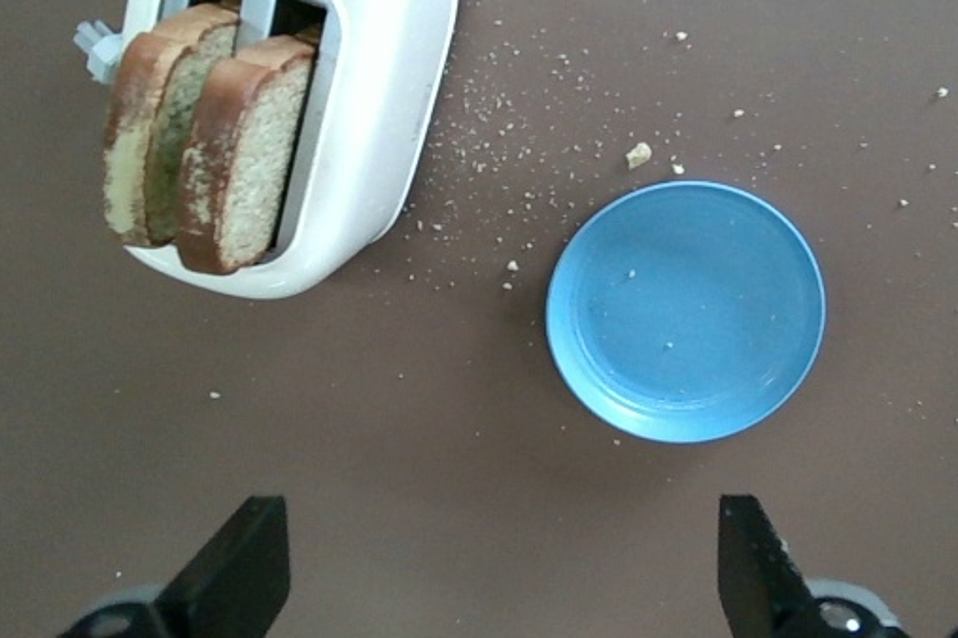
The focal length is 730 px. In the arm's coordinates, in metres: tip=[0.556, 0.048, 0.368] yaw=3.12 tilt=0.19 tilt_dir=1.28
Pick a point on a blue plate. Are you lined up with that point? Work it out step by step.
Blue plate: at (686, 302)
Where the gripper would land: (562, 184)
Offset right in the image ≈ 0.089 m
Offset up in the image ≈ -0.088 m
Image right, in the arm's axes = (cos(yaw), sin(yaw)) = (cos(3.12), sin(3.12)) = (-1.000, 0.022)
Image up, in the arm's axes = (-sin(yaw), cos(yaw)) = (-0.022, -1.000)
Move = offset right × image right + offset up × image up = 0.089 × (-1.000, 0.022) + (-0.088) × (-0.022, -1.000) = (-0.087, 0.090) m
Goal = tip + move = (0.556, 0.048) + (-0.087, 0.090) = (0.469, 0.138) m
Distance to move = √((-0.087)² + 0.090²) = 0.125 m
Lined up (within 0.02 m)? 0.125 ≥ 0.02, so no
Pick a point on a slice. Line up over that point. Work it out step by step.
Slice: at (250, 108)
Where the gripper would land: (562, 184)
Offset right in the image ≈ -0.118 m
Offset up in the image ≈ 0.077 m
Image right, in the arm's axes = (cos(yaw), sin(yaw)) = (cos(3.12), sin(3.12)) = (-1.000, 0.022)
Image up, in the arm's axes = (-sin(yaw), cos(yaw)) = (-0.022, -1.000)
Move = offset right × image right + offset up × image up = -0.118 × (-1.000, 0.022) + 0.077 × (-0.022, -1.000) = (0.116, -0.080) m
Goal = tip + move = (0.556, 0.048) + (0.116, -0.080) = (0.672, -0.032) m
Distance to move = √(0.116² + (-0.080)²) = 0.141 m
Lined up to begin with (within 0.02 m)? 0.141 ≥ 0.02, so no
